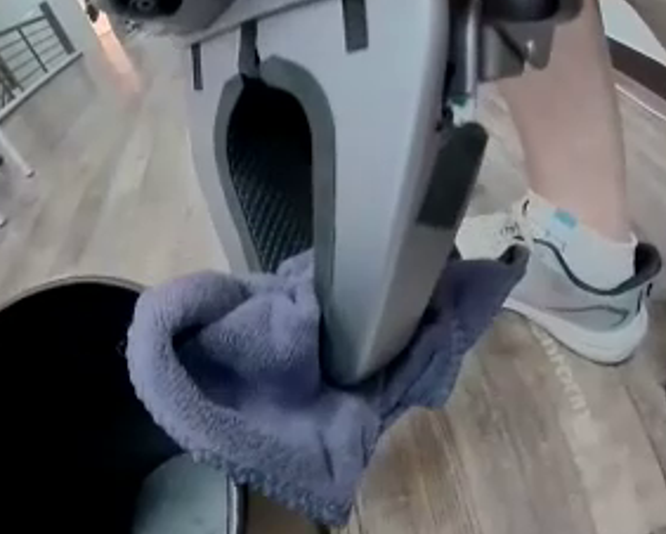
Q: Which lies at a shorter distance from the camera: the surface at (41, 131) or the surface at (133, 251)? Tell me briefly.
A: It looks like the surface at (133, 251) is nearer.
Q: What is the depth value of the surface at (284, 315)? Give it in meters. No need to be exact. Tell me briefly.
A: 0.11 m.
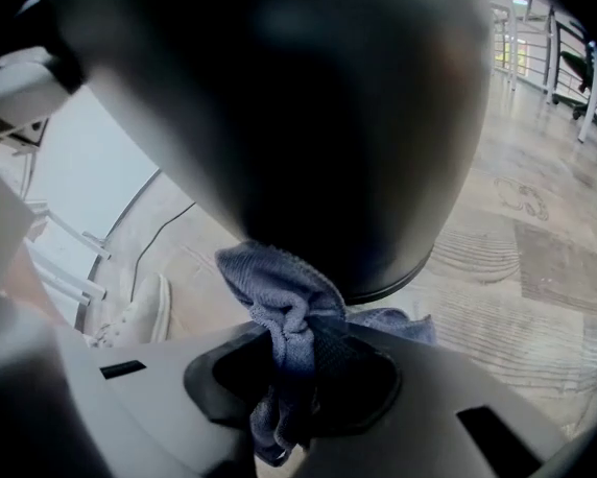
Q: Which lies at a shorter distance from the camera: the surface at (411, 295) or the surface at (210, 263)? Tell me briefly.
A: It looks like the surface at (411, 295) is nearer.
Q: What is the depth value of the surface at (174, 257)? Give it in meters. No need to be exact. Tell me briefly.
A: 0.31 m.
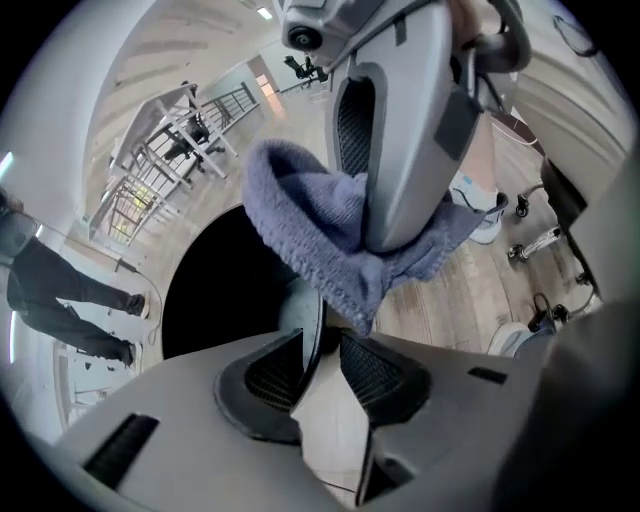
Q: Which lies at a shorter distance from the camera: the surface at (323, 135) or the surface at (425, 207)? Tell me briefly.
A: It looks like the surface at (425, 207) is nearer.
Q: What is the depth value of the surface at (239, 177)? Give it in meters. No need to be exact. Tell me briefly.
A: 0.83 m.
